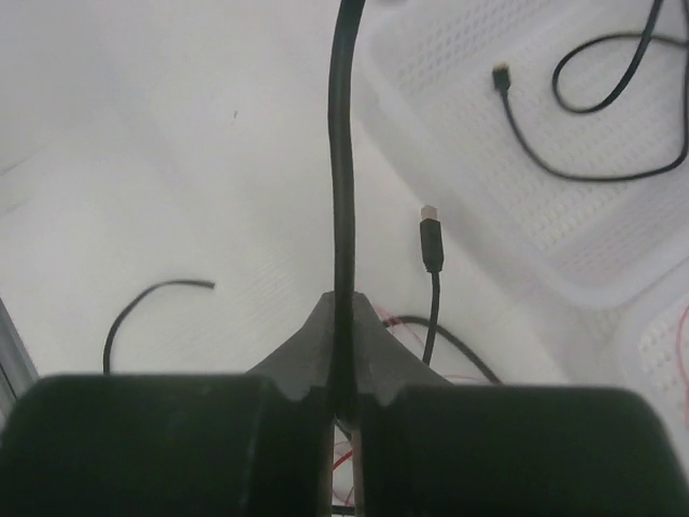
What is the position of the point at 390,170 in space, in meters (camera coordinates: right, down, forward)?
(0.041, -0.087, 0.393)

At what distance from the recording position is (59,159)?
1.345ft

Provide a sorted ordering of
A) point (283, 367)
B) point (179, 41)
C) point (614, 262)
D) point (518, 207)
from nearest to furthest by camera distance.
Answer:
point (283, 367)
point (614, 262)
point (518, 207)
point (179, 41)

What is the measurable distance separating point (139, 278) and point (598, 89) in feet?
1.52

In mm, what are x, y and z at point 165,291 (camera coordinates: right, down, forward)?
(-160, 24, 371)

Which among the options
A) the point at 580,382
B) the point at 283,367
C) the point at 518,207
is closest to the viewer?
the point at 283,367

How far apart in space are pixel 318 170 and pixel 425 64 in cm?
13.4

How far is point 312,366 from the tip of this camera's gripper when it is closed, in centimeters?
6.3

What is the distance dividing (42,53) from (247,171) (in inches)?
10.75

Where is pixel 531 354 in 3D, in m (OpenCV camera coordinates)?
(0.154, 0.075, 0.346)

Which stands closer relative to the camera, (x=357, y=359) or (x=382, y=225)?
(x=357, y=359)

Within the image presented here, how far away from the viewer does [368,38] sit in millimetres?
308

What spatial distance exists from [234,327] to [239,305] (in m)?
0.02

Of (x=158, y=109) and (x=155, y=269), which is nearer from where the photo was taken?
(x=155, y=269)

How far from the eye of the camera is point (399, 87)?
371mm

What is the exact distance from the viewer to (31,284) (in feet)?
1.24

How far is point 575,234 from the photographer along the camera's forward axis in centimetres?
36.5

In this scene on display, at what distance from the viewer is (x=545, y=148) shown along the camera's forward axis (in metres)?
0.39

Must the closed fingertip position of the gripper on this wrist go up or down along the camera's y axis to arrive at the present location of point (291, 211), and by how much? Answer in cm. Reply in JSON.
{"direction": "up", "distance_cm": 6.6}

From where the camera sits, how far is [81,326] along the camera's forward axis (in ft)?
1.20

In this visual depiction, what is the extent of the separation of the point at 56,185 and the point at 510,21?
46.2 cm

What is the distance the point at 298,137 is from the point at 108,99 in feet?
0.67

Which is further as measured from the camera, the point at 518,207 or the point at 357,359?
the point at 518,207

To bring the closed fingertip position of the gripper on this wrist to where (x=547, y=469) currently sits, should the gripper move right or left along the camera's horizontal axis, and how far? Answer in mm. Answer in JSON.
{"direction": "right", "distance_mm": 16}

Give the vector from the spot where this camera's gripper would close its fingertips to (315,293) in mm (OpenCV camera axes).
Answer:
(-25, 8, 216)

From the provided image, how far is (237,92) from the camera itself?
422 mm

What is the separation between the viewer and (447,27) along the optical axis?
1.154 ft
